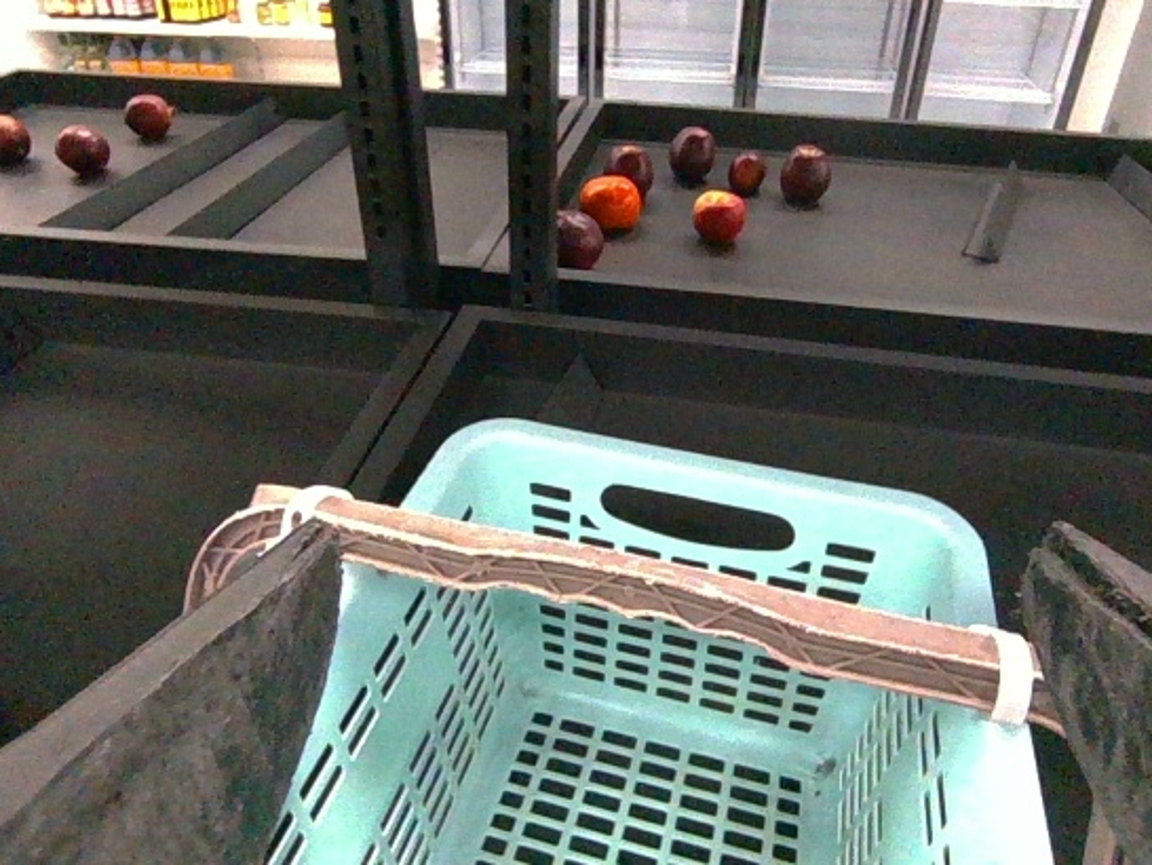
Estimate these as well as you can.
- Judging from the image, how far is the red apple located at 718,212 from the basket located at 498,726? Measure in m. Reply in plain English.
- They're about 0.85 meters apart.
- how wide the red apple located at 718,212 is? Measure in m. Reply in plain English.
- Probably around 0.08 meters.
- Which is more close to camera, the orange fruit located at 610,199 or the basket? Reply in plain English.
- The basket is closer.
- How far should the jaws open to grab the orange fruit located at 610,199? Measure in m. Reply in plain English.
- roughly 0.09 meters
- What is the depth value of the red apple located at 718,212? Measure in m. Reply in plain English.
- It's about 1.21 meters away.
